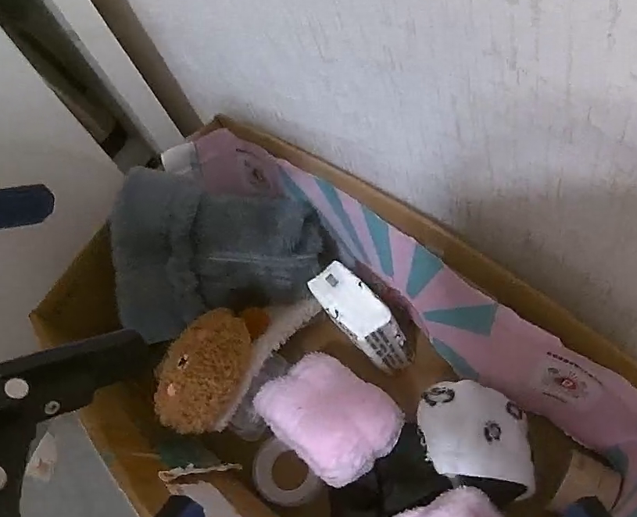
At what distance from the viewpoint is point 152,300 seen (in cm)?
25.6

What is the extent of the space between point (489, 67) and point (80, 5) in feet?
0.841

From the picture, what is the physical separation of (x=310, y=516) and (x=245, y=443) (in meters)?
0.058

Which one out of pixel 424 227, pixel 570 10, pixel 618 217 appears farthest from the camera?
pixel 424 227

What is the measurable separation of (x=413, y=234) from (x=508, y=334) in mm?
61

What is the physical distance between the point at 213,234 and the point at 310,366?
0.090m

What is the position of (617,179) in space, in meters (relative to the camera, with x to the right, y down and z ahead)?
(0.087, -0.028, 0.122)

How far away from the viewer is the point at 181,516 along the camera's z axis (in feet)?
0.292

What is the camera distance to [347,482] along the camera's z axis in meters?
0.216

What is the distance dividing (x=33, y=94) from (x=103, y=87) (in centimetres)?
5.9

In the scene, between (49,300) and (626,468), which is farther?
(49,300)

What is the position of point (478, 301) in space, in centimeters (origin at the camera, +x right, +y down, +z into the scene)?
(6.5, 1.6, 18.7)

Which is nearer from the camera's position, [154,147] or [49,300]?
[49,300]

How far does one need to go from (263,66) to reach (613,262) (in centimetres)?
18.5

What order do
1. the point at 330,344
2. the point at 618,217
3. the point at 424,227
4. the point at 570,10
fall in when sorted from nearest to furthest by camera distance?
the point at 570,10
the point at 618,217
the point at 424,227
the point at 330,344

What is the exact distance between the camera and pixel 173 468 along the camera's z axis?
0.209 meters

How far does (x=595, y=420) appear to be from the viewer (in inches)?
7.10

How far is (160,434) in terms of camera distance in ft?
0.774

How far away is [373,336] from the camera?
230 mm

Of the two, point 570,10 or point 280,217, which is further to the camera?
point 280,217

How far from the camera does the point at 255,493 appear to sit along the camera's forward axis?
0.241m

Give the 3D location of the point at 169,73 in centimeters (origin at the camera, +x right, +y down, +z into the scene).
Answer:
(-10.9, -13.7, 31.9)

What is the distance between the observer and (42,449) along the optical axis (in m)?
0.323
